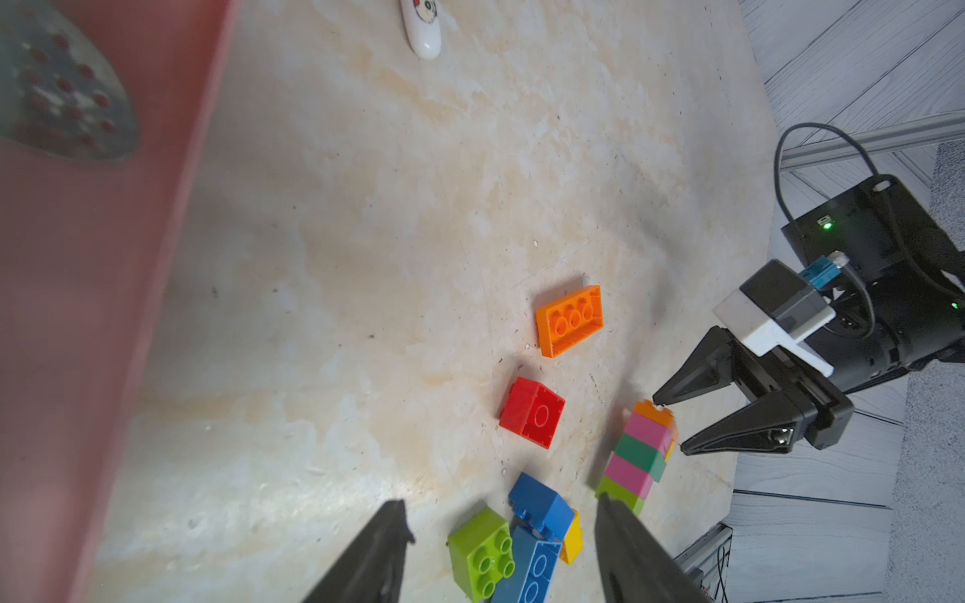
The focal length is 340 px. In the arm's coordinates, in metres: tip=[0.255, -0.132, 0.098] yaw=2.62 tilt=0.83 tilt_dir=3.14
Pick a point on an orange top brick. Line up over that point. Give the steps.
Orange top brick: at (568, 319)
Going straight down, the gripper lands at: (367, 422)
Offset right in the picture ≈ 0.136 m
Offset up in the picture ≈ 0.037 m
Picture right, in the arm's axes = (cos(yaw), sin(yaw)) = (cos(2.62), sin(2.62)) = (-0.867, 0.498)
Picture up, in the arm's axes = (-sin(yaw), cos(yaw)) = (-0.498, -0.867)
Move = offset right × picture right + offset up × picture up = 0.136 × (-0.867, 0.498) + 0.037 × (-0.498, -0.867) = (-0.136, 0.036) m
Goal = tip + move = (0.255, -0.132) + (-0.136, 0.036) = (0.119, -0.096) m
Length of the move = √((-0.136)² + 0.036²) = 0.141 m
Lined up before moving (within 0.02 m)? 0.141 ≥ 0.02, so no
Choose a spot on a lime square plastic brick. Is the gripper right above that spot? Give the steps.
Lime square plastic brick: at (480, 543)
Going straight down, the gripper lands at: (367, 422)
Offset right in the picture ≈ 0.055 m
Offset up in the picture ≈ -0.075 m
Picture right, in the arm's axes = (cos(yaw), sin(yaw)) = (cos(2.62), sin(2.62)) = (-0.867, 0.498)
Picture up, in the arm's axes = (-sin(yaw), cos(yaw)) = (-0.498, -0.867)
Move = offset right × picture right + offset up × picture up = 0.055 × (-0.867, 0.498) + (-0.075) × (-0.498, -0.867) = (-0.010, 0.092) m
Goal = tip + move = (0.255, -0.132) + (-0.010, 0.092) = (0.245, -0.040) m
Length of the move = √((-0.010)² + 0.092²) = 0.093 m
Lined up (within 0.02 m)? 0.093 ≥ 0.02, so no
